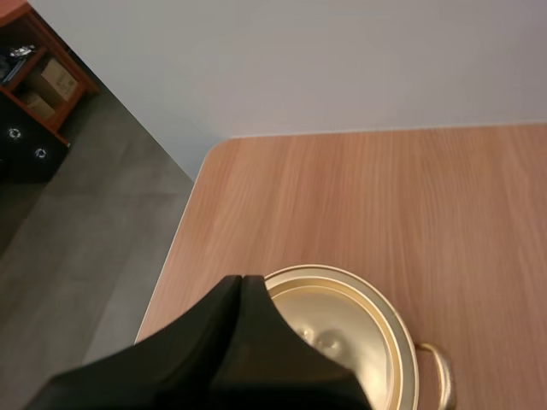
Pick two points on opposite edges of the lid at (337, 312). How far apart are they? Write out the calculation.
Actual span ≈ 14.3 cm
Edges: (291, 267), (417, 390)
Span in the image = sqrt((417 - 291)^2 + (390 - 267)^2) = 176 px
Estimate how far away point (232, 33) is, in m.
0.377
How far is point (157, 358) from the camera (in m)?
0.062
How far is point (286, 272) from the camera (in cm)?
32.4
